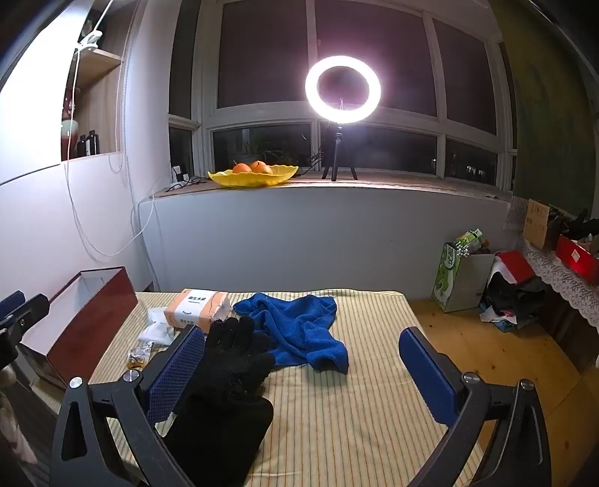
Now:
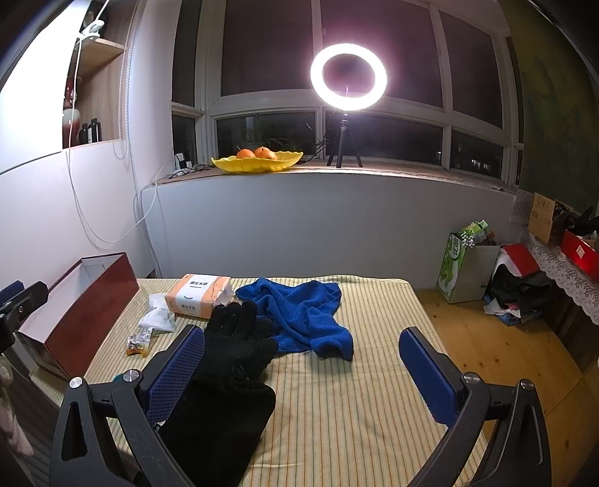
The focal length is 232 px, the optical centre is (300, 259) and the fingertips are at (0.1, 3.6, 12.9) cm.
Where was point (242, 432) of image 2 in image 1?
[240, 443]
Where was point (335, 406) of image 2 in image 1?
[331, 417]
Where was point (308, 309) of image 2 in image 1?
[304, 323]
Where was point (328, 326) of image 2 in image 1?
[324, 340]
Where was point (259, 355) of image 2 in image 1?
[255, 370]
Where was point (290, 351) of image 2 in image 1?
[286, 365]
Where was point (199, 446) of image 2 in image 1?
[200, 456]
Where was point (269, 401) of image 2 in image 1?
[267, 413]
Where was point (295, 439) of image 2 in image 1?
[292, 449]
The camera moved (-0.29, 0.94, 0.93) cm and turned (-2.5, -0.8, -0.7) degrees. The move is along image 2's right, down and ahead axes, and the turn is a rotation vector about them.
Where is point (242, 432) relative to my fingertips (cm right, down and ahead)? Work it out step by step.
Match in image 1: (240, 443)
Lens distortion: too large to triangulate
Depth ≈ 18.3 cm
Right of the camera ≈ -6.0 cm
Down from the camera ≈ 17.7 cm
From the fingertips = (right, down, depth) - fingertips = (-6.0, 17.7, 18.3) - (0.1, 3.6, 12.9) = (-6.1, 14.1, 5.4) cm
Between the fingers? no
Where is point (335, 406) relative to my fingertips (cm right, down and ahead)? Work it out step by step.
Match in image 1: (331, 417)
Lens distortion: too large to triangulate
Depth ≈ 24.2 cm
Right of the camera ≈ 4.3 cm
Down from the camera ≈ 18.1 cm
From the fingertips = (right, down, depth) - fingertips = (4.3, 18.1, 24.2) - (0.1, 3.6, 12.9) = (4.2, 14.5, 11.3) cm
Between the fingers? no
